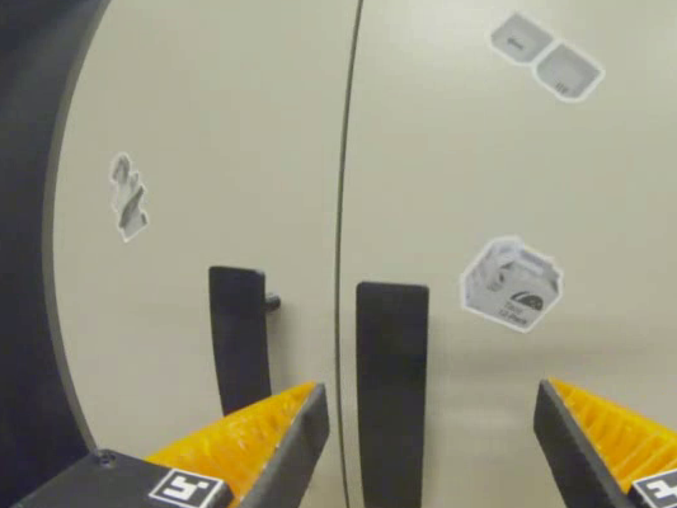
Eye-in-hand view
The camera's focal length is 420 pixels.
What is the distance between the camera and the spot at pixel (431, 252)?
187 mm

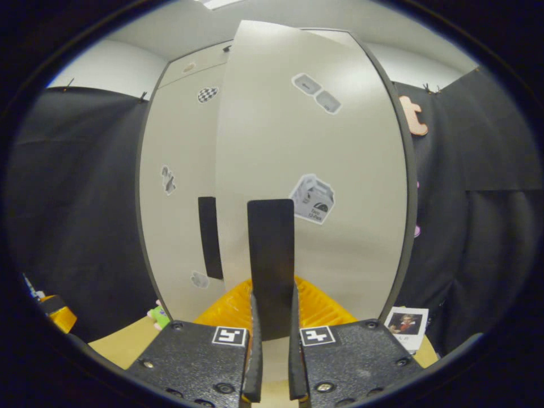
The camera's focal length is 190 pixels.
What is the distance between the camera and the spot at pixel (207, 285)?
309 mm

